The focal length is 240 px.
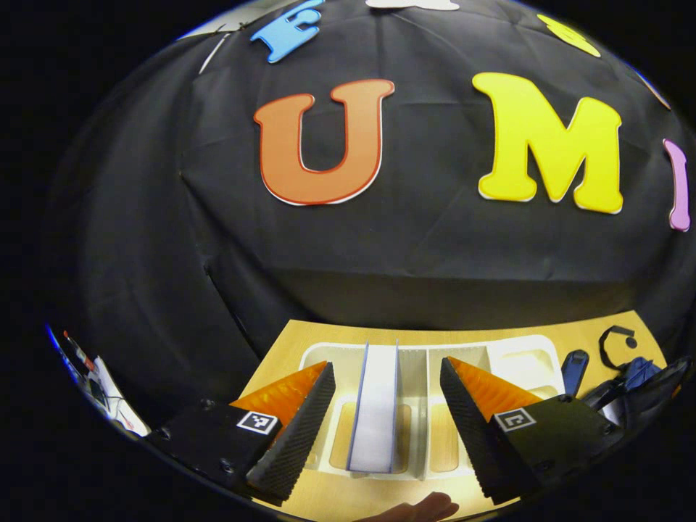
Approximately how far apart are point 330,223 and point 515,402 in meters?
0.41

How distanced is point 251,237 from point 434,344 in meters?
0.49

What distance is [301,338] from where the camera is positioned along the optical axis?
0.52 m

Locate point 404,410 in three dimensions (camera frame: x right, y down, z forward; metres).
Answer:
(0.083, 0.294, 0.309)

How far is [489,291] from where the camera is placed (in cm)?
38.3

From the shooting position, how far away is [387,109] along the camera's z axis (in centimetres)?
30.7

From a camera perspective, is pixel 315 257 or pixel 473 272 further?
pixel 315 257

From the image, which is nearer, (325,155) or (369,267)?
(325,155)

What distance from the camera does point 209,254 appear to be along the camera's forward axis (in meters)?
0.57

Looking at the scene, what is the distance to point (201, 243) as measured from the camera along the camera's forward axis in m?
0.55

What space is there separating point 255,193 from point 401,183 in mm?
302

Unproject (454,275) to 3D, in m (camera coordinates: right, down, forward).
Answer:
(0.196, 0.031, 0.389)

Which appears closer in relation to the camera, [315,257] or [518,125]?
[518,125]

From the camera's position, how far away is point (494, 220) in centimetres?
33.0

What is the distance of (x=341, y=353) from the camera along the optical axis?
0.27 m

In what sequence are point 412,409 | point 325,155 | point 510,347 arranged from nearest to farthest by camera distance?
point 510,347
point 412,409
point 325,155

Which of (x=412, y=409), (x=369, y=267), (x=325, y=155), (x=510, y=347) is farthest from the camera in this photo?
(x=369, y=267)

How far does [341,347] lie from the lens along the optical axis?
270 mm

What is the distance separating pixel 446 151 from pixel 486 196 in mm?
108

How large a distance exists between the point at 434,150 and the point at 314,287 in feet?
1.31

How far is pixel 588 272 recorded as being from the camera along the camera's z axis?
0.954 ft

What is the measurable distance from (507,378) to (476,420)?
0.20m

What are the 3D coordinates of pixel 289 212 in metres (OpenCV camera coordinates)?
(-0.120, -0.110, 0.444)
